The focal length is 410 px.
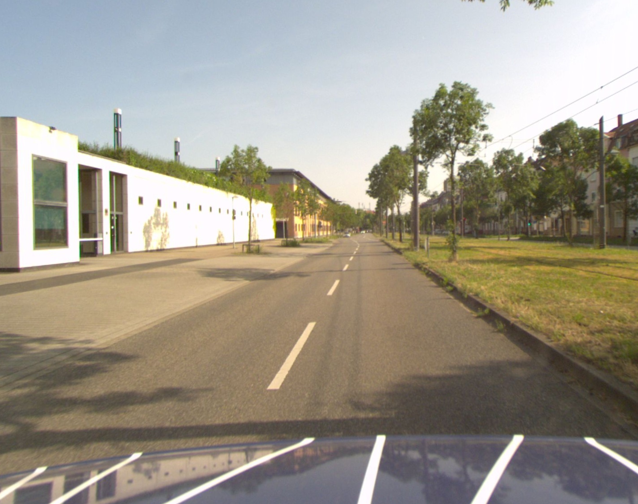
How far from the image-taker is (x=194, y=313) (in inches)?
382

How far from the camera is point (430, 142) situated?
14.2 meters

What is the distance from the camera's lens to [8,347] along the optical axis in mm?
7103

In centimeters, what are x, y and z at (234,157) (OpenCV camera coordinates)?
(-551, -666, 2939)

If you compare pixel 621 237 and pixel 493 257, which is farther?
pixel 621 237

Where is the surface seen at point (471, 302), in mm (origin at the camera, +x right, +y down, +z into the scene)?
(3135, 1025, 7845)

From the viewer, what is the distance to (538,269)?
12779mm

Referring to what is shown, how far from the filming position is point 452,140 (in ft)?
49.1

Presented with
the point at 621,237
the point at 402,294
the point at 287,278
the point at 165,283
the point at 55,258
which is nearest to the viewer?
the point at 402,294

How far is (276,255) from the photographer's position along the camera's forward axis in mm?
28494

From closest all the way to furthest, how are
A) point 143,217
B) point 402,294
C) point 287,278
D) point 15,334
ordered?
point 15,334 → point 402,294 → point 287,278 → point 143,217

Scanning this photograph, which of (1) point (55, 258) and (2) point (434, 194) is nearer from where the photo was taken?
(1) point (55, 258)

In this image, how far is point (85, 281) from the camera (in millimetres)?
14716

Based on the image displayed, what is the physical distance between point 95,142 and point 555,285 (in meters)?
28.0

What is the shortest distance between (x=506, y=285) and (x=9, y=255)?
668 inches

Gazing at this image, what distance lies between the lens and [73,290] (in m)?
12.9

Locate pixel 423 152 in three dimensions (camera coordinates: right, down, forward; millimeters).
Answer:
(3909, -3629, 14235)

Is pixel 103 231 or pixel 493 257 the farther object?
pixel 103 231

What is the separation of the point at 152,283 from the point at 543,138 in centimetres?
2510

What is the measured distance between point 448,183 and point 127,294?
37.5 ft

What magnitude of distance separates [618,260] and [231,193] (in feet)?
124

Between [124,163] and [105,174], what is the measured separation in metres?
2.16

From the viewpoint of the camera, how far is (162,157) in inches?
1277
